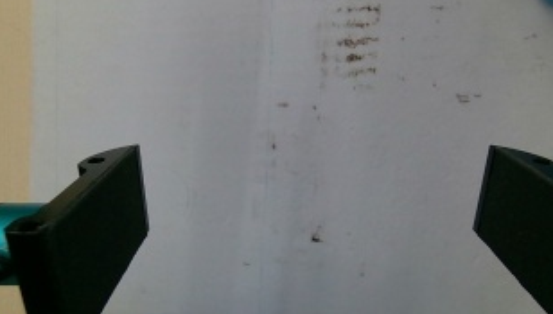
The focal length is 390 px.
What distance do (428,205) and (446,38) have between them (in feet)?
0.386

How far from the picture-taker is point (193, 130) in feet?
1.002

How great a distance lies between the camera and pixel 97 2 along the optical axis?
312mm

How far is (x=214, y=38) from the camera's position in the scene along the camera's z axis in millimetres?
297

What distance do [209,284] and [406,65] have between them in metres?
0.225

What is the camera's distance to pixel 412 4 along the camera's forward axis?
271mm

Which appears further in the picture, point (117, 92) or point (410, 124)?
point (117, 92)

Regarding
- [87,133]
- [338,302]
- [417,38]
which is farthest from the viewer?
[87,133]

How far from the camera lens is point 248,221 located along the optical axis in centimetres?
30.3

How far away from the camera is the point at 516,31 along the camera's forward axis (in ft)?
0.856

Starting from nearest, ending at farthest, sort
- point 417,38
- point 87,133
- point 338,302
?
point 417,38 < point 338,302 < point 87,133

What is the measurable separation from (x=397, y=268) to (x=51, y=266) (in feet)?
0.859

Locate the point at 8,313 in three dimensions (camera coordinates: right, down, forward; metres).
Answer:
(-0.247, 0.144, 0.356)

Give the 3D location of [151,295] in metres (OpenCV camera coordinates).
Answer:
(-0.103, 0.114, 0.322)

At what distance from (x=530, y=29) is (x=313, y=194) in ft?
0.610

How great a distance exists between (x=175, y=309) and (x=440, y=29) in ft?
0.968

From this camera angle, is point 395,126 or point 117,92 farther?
point 117,92

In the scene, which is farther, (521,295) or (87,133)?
(87,133)

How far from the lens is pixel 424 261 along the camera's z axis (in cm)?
28.2

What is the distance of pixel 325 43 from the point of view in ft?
0.929

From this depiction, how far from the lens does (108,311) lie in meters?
0.330

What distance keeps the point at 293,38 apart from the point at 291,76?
1.09 inches

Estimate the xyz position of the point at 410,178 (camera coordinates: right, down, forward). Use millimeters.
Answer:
(96, 15, 280)
